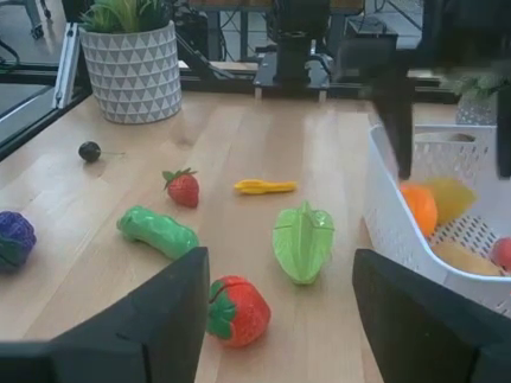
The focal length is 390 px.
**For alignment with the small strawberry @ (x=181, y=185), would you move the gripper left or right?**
Left.

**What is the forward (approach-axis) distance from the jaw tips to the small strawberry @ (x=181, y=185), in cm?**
28 cm.

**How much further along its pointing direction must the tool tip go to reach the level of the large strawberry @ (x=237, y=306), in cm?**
11 cm.

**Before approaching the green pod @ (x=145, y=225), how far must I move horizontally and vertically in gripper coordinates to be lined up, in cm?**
Left by 10 cm, then down by 7 cm.

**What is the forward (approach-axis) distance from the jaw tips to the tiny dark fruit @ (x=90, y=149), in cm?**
37 cm.

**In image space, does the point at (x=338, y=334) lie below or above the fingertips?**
Below.

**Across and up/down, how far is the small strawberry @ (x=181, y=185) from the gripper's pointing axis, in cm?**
Left by 7 cm, then down by 6 cm.

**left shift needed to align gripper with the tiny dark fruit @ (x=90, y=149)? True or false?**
True.

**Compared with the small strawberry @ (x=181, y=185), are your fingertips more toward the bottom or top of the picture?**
Bottom.

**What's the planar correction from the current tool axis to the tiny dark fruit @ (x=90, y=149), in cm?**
Left by 19 cm, then down by 4 cm.

